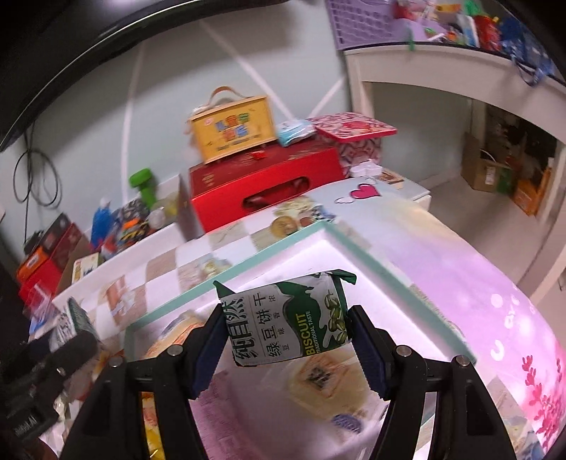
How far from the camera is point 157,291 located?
280 millimetres

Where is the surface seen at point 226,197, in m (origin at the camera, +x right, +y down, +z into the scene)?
(-0.117, -0.103, 0.408)

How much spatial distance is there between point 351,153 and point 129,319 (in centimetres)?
61.1

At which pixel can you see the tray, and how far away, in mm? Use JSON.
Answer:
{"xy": [318, 237], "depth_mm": 277}

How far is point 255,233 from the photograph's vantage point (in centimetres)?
32.8

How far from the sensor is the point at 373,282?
0.216 meters

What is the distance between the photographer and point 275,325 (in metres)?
0.102

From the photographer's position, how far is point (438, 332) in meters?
0.145

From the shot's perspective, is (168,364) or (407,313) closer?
(168,364)

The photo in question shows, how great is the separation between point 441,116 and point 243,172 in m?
1.175

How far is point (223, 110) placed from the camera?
1.410 ft

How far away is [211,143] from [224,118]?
0.072 m

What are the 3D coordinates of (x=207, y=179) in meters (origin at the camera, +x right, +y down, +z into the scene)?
(-0.174, -0.155, 0.444)

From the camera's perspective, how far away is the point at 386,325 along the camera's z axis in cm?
18.2

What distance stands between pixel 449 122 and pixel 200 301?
1.479 m

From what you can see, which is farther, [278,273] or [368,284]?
[278,273]

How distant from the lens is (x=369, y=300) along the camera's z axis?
0.673 ft
